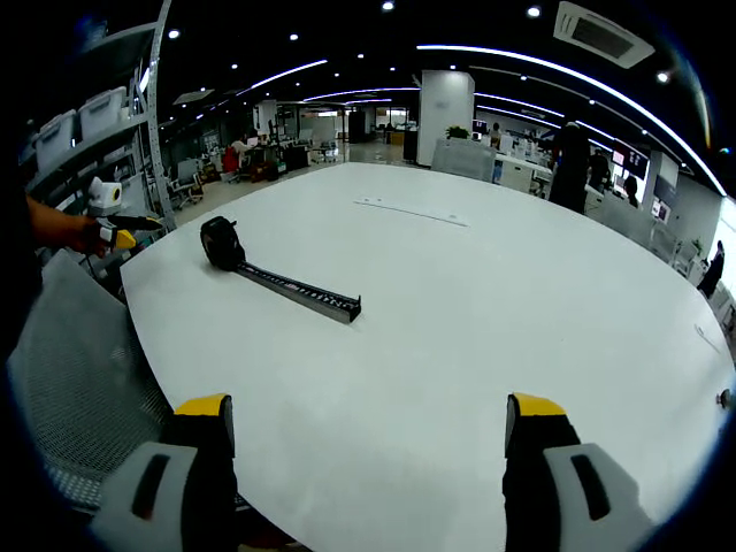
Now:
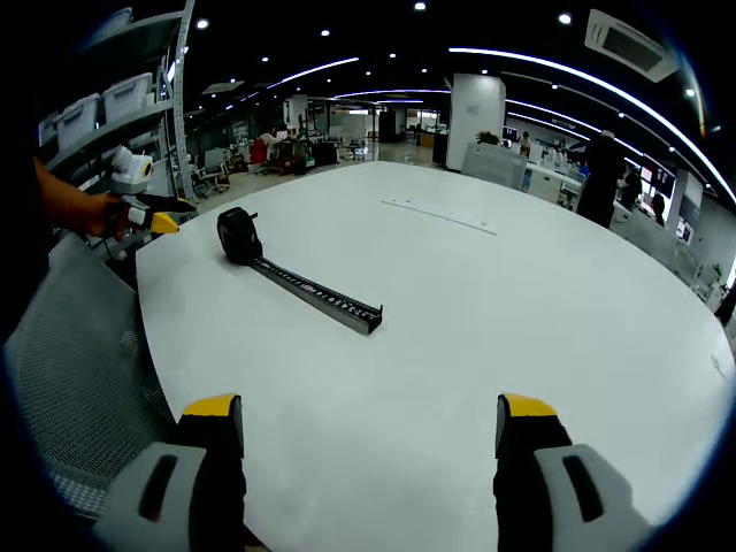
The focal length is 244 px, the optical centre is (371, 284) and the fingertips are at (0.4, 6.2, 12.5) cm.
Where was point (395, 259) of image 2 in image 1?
[371, 255]
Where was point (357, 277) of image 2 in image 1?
[335, 274]
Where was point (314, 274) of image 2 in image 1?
[296, 274]
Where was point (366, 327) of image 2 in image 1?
[347, 317]
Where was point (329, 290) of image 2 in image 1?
[311, 286]
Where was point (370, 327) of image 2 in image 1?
[351, 316]
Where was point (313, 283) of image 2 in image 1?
[295, 281]
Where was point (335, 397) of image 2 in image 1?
[324, 391]
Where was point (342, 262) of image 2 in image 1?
[321, 261]
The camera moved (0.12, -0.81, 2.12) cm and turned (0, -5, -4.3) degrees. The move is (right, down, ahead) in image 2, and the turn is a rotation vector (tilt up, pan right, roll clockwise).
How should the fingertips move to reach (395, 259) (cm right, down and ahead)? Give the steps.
In image 1: (371, 255)
Lens distortion: small
Without the rotation = (371, 255) rotated by (0, 5, 4.3) degrees = (395, 256)
Parallax in y = 256 − 259 = -3 px, too small to triangulate
Depth ≈ 37.0 cm
Right of the camera = (x − centre x) × depth ÷ focal length = (395 − 371) × 37.0 ÷ 244 = 3.6 cm
Down from the camera = (y − centre y) × depth ÷ focal length = (259 − 284) × 37.0 ÷ 244 = -3.8 cm
From the fingertips = (right, down, depth) − fingertips = (3.6, -3.8, 37.0) − (0.4, 6.2, 12.5) = (3.2, -10.0, 24.5) cm
Between the fingers? no
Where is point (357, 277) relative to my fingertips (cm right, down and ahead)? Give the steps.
In image 1: (335, 274)
Lens distortion: small
Without the rotation = (335, 274) rotated by (0, 5, 4.3) degrees = (357, 272)
Parallax in y = 272 − 277 = -5 px, too small to triangulate
Depth ≈ 33.1 cm
Right of the camera = (x − centre x) × depth ÷ focal length = (357 − 371) × 33.1 ÷ 244 = -1.9 cm
Down from the camera = (y − centre y) × depth ÷ focal length = (277 − 284) × 33.1 ÷ 244 = -0.9 cm
From the fingertips = (right, down, depth) − fingertips = (-1.9, -0.9, 33.1) − (0.4, 6.2, 12.5) = (-2.3, -7.1, 20.6) cm
Between the fingers? no
